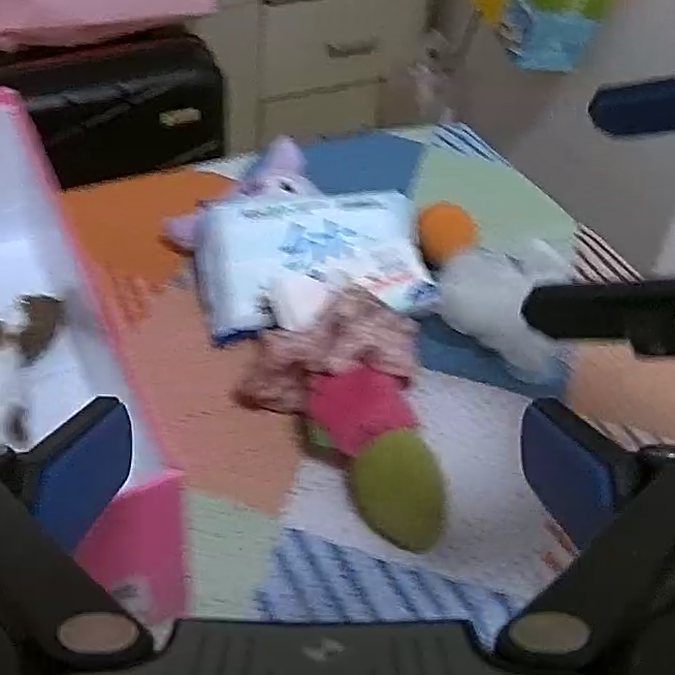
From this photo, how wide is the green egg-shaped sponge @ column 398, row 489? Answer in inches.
Roughly 1.6 in
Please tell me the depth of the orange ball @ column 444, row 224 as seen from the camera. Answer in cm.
Roughly 46.8 cm
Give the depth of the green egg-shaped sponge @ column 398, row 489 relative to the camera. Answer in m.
Roughly 0.320 m
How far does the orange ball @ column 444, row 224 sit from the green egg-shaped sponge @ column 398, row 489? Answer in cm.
Roughly 19.3 cm
